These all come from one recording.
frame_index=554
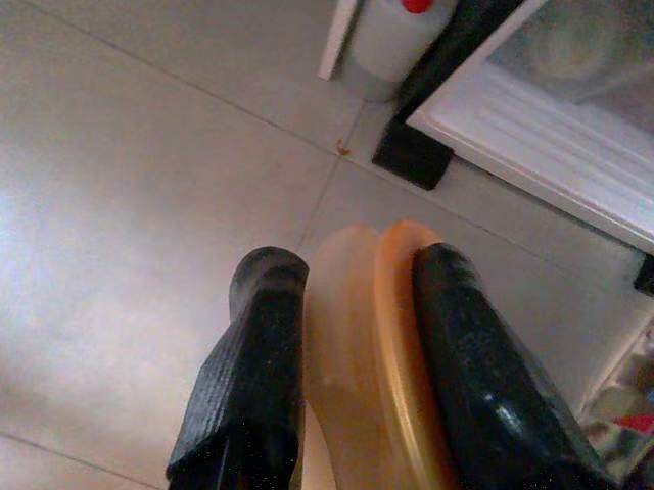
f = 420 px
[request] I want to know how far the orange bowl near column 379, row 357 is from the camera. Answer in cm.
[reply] 6.7 cm
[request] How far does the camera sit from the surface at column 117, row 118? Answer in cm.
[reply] 60.7 cm
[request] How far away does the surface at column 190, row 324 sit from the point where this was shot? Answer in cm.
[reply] 62.5 cm
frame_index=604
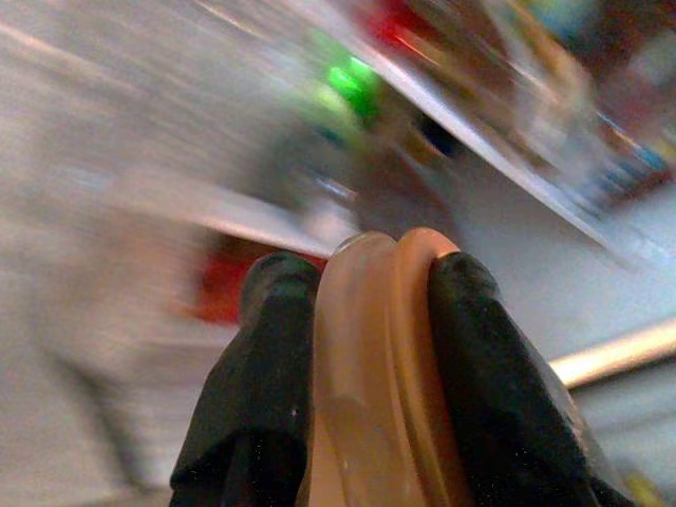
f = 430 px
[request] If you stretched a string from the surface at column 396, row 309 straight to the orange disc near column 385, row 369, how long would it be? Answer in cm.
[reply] 1.1 cm
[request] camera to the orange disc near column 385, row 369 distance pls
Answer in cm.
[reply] 7.1 cm
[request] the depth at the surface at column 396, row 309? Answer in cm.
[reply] 7.7 cm
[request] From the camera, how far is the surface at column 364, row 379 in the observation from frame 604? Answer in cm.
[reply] 7.2 cm
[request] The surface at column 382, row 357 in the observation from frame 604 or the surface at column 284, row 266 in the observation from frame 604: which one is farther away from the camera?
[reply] The surface at column 284, row 266 in the observation from frame 604
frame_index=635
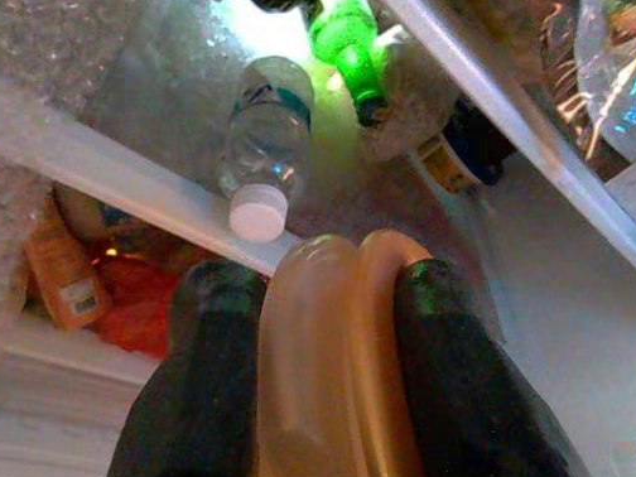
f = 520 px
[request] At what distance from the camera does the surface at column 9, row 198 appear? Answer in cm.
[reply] 19.1 cm
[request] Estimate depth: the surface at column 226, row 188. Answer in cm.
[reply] 28.6 cm
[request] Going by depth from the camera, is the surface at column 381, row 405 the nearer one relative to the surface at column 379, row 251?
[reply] Yes
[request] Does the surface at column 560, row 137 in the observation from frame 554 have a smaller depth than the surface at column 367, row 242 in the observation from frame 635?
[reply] No
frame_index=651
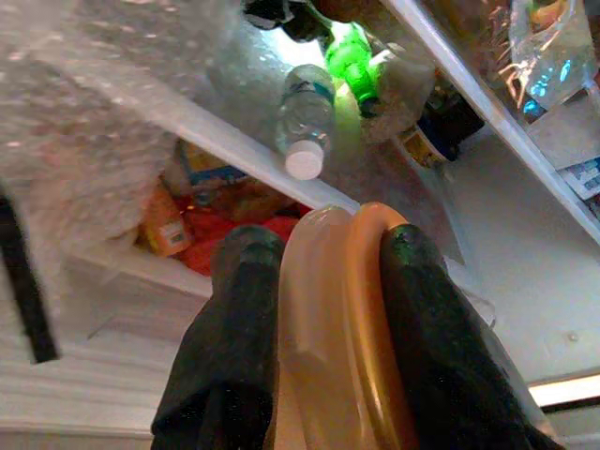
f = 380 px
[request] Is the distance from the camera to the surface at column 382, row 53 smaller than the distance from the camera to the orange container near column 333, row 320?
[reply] No
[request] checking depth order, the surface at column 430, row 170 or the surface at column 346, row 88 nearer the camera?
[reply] The surface at column 346, row 88
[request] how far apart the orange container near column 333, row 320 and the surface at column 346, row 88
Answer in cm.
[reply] 49.3 cm
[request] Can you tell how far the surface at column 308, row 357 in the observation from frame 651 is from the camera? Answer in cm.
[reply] 6.9 cm
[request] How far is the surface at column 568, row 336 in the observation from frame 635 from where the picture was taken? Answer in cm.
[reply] 49.3 cm
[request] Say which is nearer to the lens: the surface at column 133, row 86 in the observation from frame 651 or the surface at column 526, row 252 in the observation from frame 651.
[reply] The surface at column 133, row 86 in the observation from frame 651
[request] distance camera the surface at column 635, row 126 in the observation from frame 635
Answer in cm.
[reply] 20.1 cm
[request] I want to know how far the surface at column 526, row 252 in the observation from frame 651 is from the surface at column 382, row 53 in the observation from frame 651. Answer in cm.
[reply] 32.9 cm
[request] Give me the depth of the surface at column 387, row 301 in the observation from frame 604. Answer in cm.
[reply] 8.0 cm
